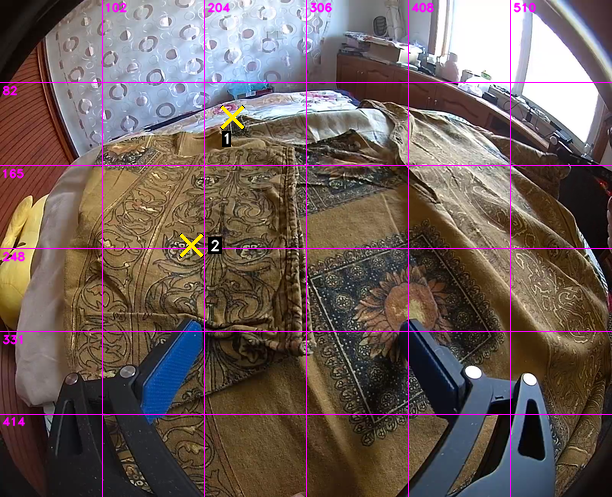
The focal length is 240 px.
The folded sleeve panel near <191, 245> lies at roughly 13 cm from the camera.
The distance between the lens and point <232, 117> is 95 cm.
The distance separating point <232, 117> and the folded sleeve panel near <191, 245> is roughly 108 cm.
